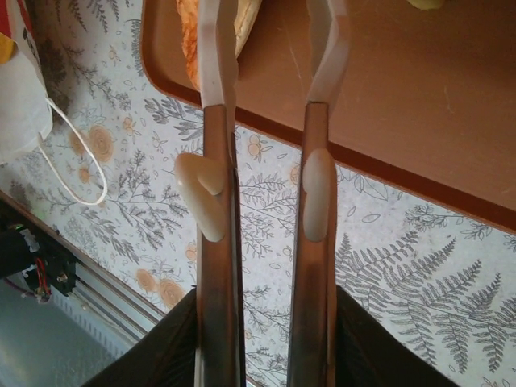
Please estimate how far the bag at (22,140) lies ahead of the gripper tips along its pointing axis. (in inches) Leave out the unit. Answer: 10.5
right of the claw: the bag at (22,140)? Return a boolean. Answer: False
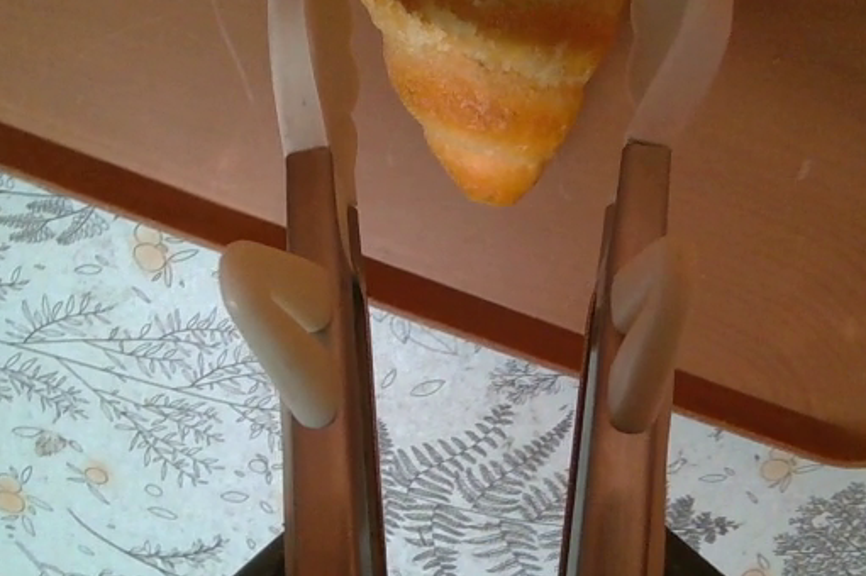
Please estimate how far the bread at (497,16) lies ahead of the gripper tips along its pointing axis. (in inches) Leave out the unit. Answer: 2.8
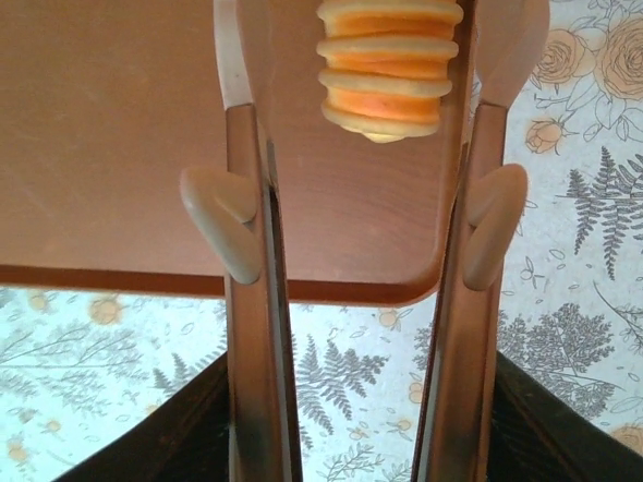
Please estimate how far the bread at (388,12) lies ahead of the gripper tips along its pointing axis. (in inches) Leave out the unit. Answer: 4.9
